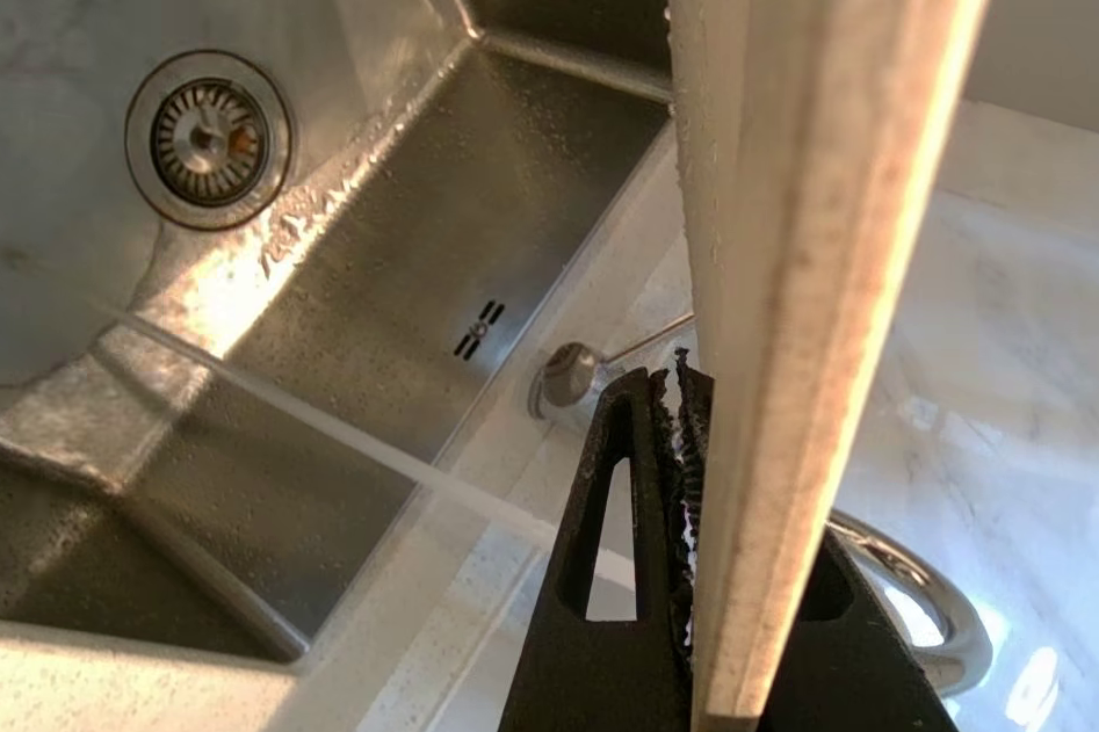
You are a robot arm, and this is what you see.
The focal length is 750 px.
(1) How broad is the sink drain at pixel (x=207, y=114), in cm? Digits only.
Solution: 11
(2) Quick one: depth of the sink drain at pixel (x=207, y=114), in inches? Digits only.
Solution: 19
